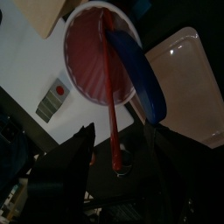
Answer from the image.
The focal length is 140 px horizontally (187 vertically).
Compute the depth of point <93, 184> in camera coordinates. Answer in a sentence.
Seen from the camera, point <93, 184> lies at a depth of 579 millimeters.
How far is point <189, 57> located from point <93, 184>? Answer in a sentence.
From point <189, 57> to point <93, 184> it is 505 millimeters.
Which one is more distant from the lens: point <202, 103> or point <189, 57>? Answer in a sentence.
Of point <202, 103> and point <189, 57>, the more distant from the viewpoint is point <202, 103>.
Find the real distance, not the image one, between point <201, 34> and point <202, 103>. Answer in a sentence.
Point <201, 34> and point <202, 103> sit about 107 millimeters from each other.
Point <37, 73> or point <201, 34>, which one's closer? Answer in a sentence.
Depth-wise, of point <201, 34> and point <37, 73>, the nearer is point <201, 34>.
At what distance from the camera does point <143, 117> appear? Answer in a sentence.
The distance from the camera to point <143, 117> is 326 millimeters.
Quick sanity check: point <175, 104> more than 200 millimeters out from the camera? (yes/no)
yes
